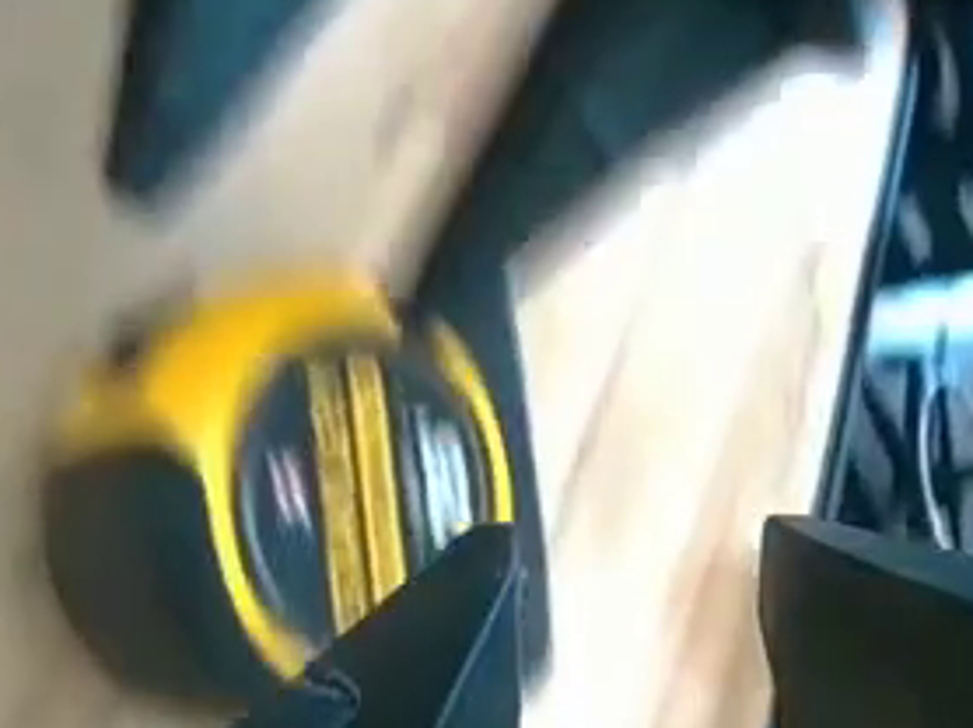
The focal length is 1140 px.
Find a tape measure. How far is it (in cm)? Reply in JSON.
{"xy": [274, 470], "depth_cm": 18.2}
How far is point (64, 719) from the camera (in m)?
0.203
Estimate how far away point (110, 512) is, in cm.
18.4
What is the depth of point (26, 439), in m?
0.203
